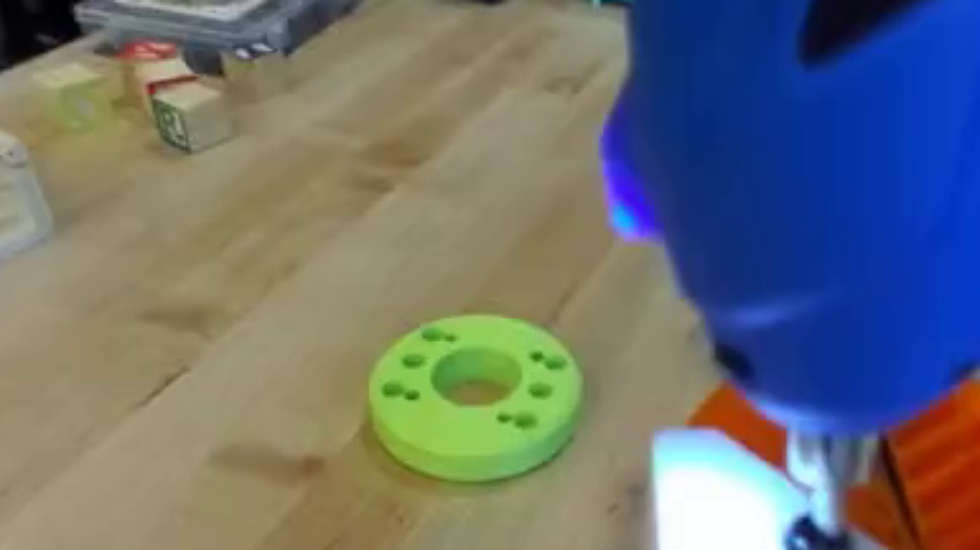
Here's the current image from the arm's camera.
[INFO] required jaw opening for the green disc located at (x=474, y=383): 8.5 cm
